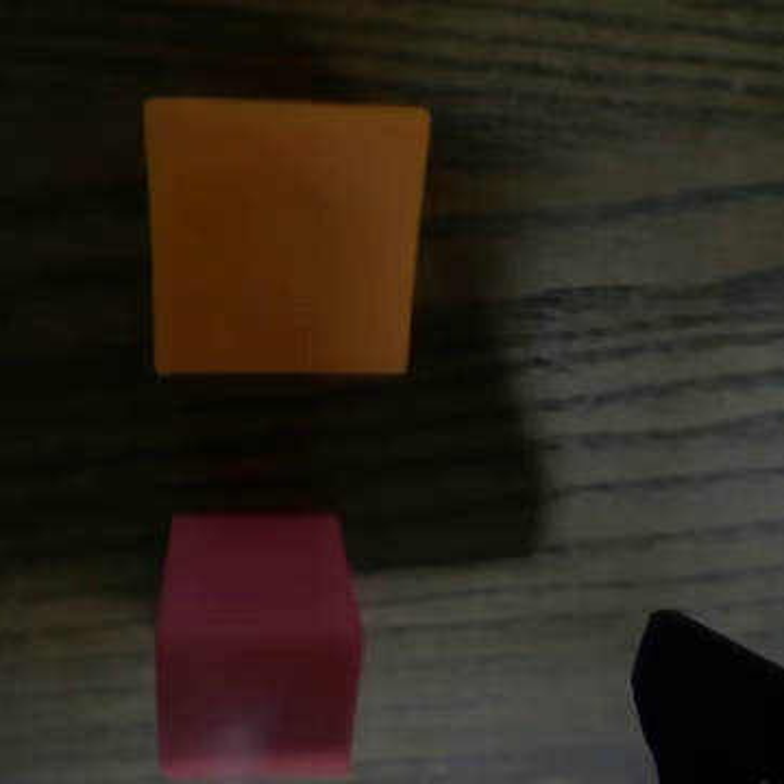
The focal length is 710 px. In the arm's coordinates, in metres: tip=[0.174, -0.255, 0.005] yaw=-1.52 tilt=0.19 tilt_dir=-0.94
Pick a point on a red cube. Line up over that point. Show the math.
Red cube: pixel (258, 641)
Going straight down, the gripper lands at: (297, 654)
Gap right in the image ≈ -0.005 m
Gap up in the image ≈ 0.010 m
Image right, in the arm's axes = (cos(yaw), sin(yaw)) = (cos(-1.52), sin(-1.52)) = (0.051, -0.999)
Image up, in the arm's axes = (-sin(yaw), cos(yaw)) = (0.999, 0.051)
Move = gap right × image right + gap up × image up = -0.005 × (0.051, -0.999) + 0.010 × (0.999, 0.051) = (0.010, 0.006) m
Goal = tip + move = (0.174, -0.255) + (0.010, 0.006) = (0.184, -0.249) m
Distance to move = √(0.010² + 0.006²) = 0.012 m
Lined up already (within 0.02 m)? 0.012 < 0.02, so yes
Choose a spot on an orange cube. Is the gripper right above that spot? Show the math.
Orange cube: pixel (284, 236)
Going straight down, the gripper lands at: (297, 654)
Gap right in the image ≈ -0.002 m
Gap up in the image ≈ 0.058 m
Image right, in the arm's axes = (cos(yaw), sin(yaw)) = (cos(-1.52), sin(-1.52)) = (0.051, -0.999)
Image up, in the arm's axes = (-sin(yaw), cos(yaw)) = (0.999, 0.051)
Move = gap right × image right + gap up × image up = -0.002 × (0.051, -0.999) + 0.058 × (0.999, 0.051) = (0.058, 0.005) m
Goal = tip + move = (0.174, -0.255) + (0.058, 0.005) = (0.232, -0.250) m
Distance to move = √(0.058² + 0.005²) = 0.058 m
Lined up (within 0.02 m)? 0.058 ≥ 0.02, so no
